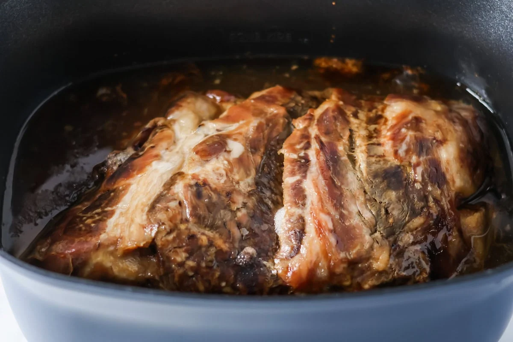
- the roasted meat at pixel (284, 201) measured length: 8.9 in
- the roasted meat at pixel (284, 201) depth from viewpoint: 14.6 in
